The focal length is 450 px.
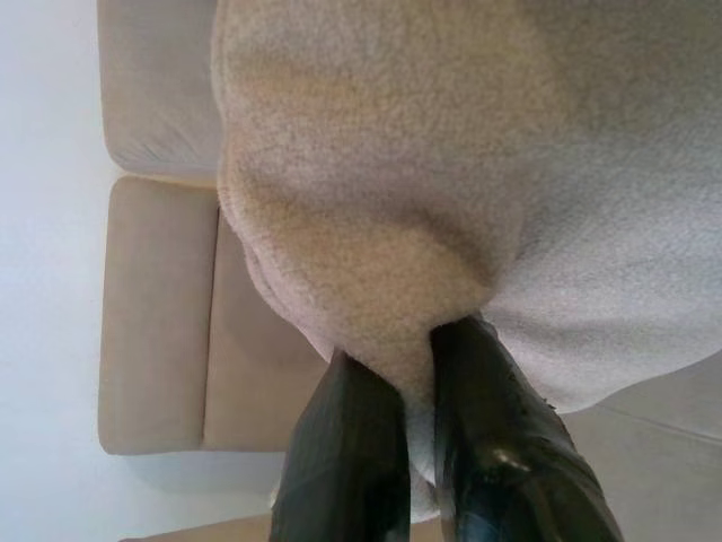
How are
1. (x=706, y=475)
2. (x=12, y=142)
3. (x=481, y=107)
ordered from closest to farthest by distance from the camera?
(x=481, y=107) < (x=706, y=475) < (x=12, y=142)

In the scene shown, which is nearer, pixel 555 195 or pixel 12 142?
pixel 555 195

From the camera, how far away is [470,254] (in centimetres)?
7.0

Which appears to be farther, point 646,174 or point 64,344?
point 64,344

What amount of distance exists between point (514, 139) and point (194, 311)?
914 mm

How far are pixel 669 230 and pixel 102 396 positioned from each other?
1.032 meters

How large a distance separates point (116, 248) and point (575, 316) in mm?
934

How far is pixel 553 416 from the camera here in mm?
63

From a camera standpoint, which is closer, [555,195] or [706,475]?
[555,195]

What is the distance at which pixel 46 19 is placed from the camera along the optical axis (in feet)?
2.768

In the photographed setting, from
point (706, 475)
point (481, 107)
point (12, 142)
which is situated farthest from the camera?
point (12, 142)

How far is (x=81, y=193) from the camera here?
35.35 inches

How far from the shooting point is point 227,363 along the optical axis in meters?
0.918

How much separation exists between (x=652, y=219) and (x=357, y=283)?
0.167 feet

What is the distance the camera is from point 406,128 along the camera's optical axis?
6.3 cm

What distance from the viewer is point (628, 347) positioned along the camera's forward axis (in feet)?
0.383

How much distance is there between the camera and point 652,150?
0.065 metres

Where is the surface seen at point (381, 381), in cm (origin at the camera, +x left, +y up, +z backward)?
(-0.3, -1.5, -6.2)

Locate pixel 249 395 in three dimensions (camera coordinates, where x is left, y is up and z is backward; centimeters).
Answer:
(22.8, -25.2, -93.1)

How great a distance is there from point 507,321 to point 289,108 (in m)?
0.070

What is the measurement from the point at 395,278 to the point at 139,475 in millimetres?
1136

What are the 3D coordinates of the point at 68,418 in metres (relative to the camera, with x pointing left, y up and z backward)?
(0.605, -0.299, -0.922)

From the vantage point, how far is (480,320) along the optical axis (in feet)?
0.226
